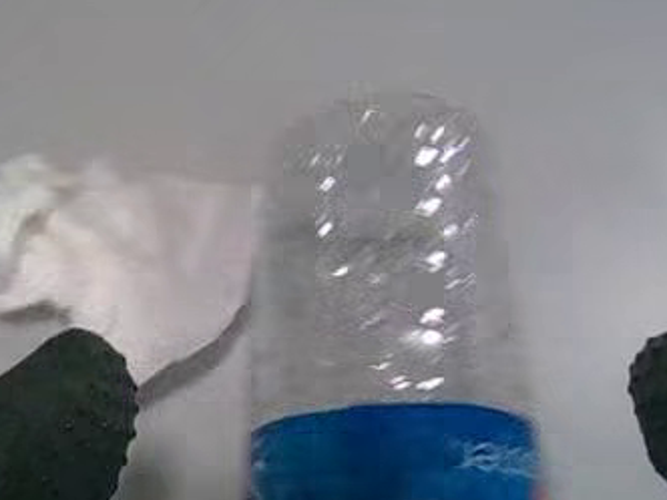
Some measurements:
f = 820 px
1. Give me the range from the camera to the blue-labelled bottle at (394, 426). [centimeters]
14.4 cm.
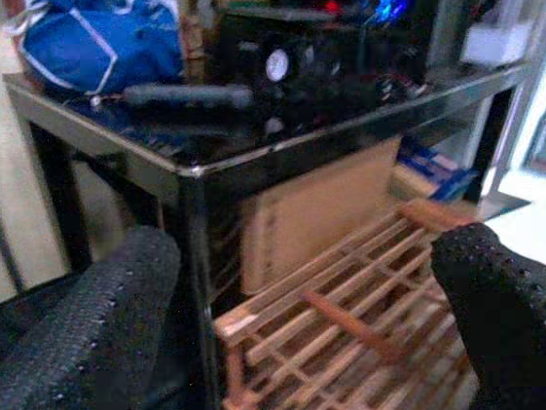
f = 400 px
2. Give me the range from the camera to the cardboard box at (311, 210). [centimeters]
67.2 cm.
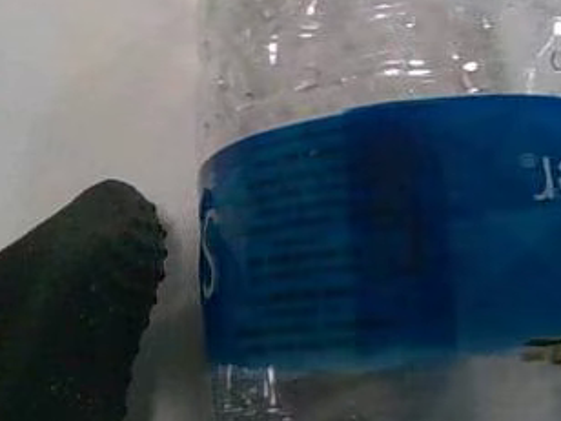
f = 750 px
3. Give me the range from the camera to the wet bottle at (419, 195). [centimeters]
7.4 cm.
